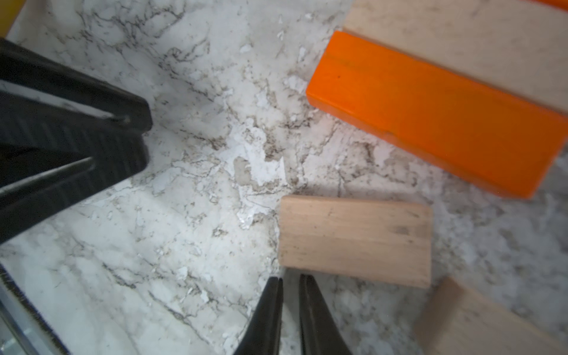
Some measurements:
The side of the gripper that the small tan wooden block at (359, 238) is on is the right.
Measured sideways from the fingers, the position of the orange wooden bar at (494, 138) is 7.4 centimeters to the right.
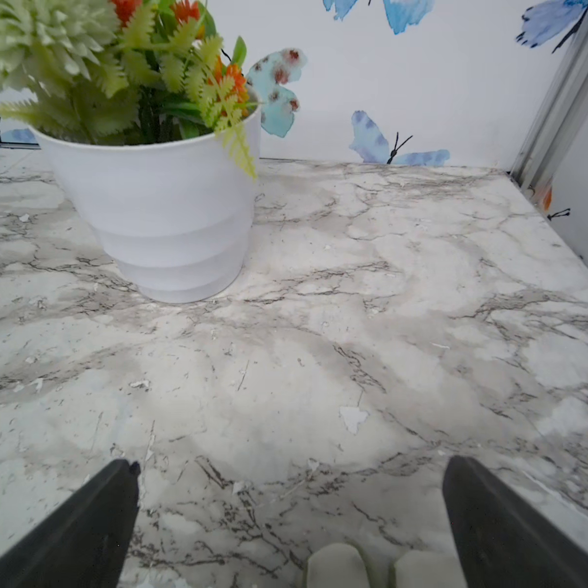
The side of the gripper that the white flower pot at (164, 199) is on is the left.
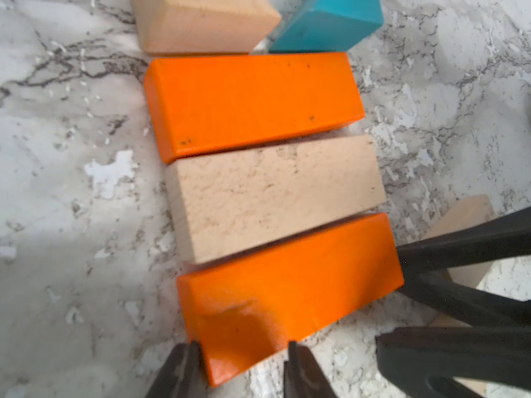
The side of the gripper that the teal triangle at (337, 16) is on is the right.
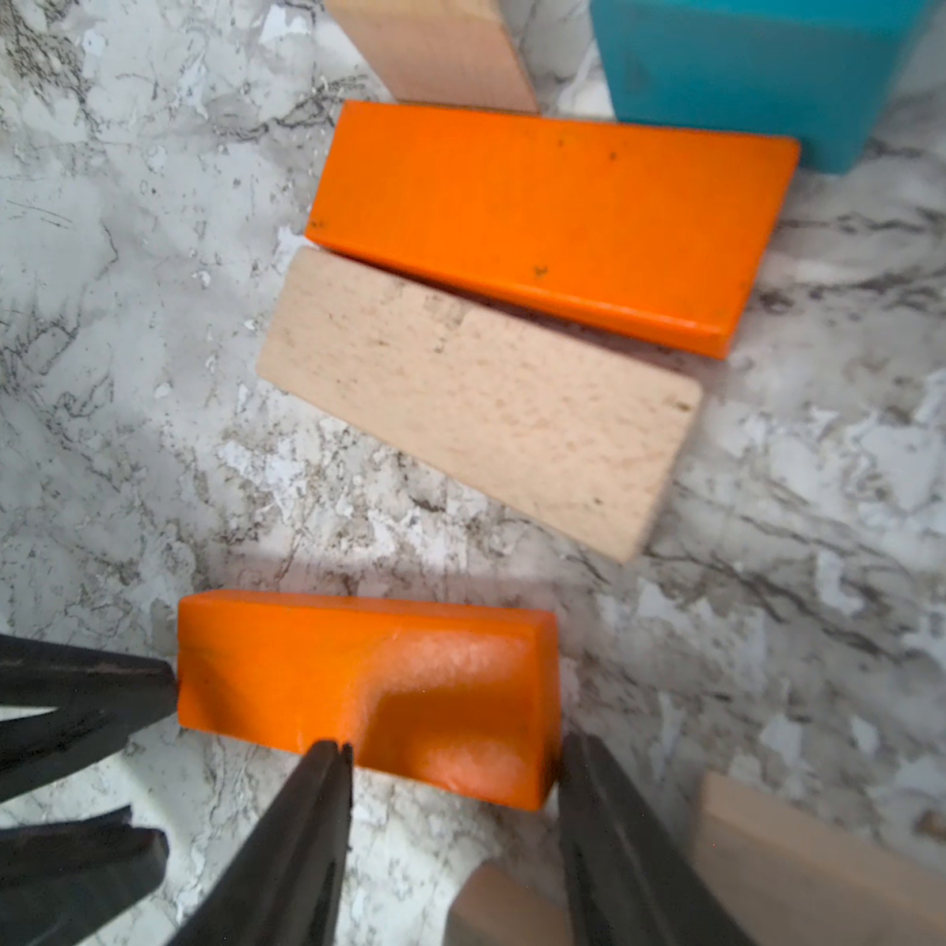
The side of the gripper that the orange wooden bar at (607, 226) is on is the right.
